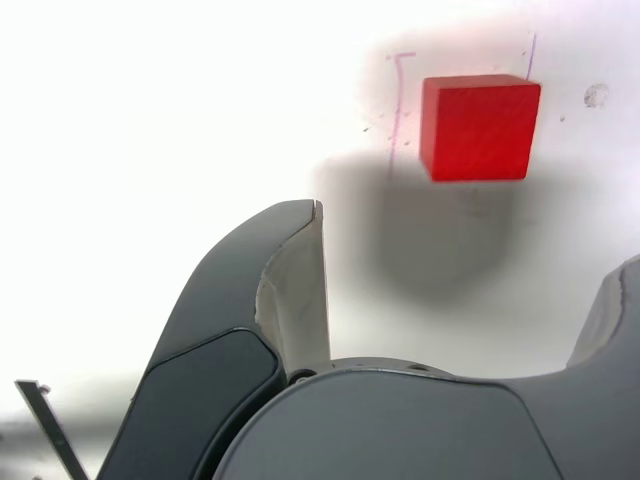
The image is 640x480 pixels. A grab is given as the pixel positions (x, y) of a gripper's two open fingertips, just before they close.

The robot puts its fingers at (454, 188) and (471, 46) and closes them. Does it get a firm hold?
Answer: Yes

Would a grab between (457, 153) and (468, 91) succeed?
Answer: No

